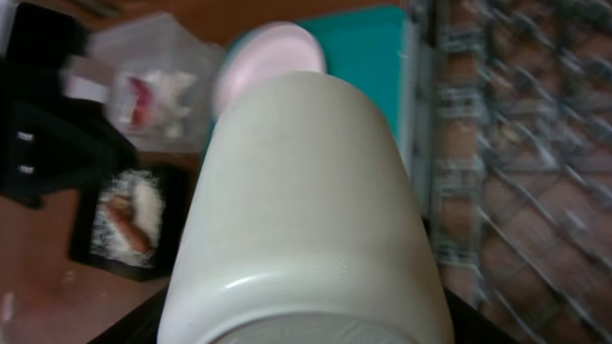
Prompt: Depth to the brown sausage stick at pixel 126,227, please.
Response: about 58.2 centimeters

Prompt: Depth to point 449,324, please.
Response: about 6.9 centimeters

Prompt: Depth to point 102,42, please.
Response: about 61.7 centimeters

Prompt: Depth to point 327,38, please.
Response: about 45.7 centimeters

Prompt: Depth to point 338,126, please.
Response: about 9.0 centimeters

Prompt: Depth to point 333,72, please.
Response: about 44.1 centimeters

